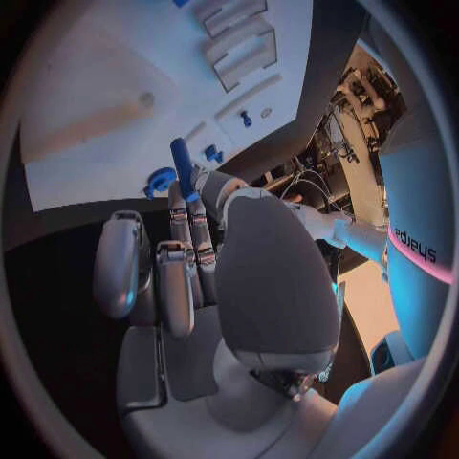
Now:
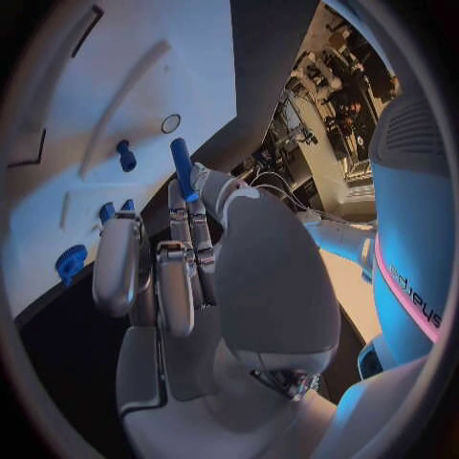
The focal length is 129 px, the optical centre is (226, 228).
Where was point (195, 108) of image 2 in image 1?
[276, 108]
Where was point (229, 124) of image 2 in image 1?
[285, 126]
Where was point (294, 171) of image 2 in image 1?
[332, 184]
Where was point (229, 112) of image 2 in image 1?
[291, 113]
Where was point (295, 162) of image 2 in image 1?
[334, 175]
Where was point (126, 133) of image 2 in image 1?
[247, 108]
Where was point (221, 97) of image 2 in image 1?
[290, 105]
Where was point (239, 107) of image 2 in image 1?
[297, 114]
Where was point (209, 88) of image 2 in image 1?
[286, 99]
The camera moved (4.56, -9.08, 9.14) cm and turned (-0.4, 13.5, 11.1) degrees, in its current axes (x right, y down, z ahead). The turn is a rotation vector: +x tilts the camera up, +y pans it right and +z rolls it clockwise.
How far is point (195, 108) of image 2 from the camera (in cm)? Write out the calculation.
Same point in image 1: (276, 108)
Lens distortion: too large to triangulate
Estimated depth ≈ 11.7 cm
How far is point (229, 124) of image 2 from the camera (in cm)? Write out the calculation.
Same point in image 1: (285, 126)
Lens distortion: too large to triangulate
Estimated depth ≈ 20.5 cm
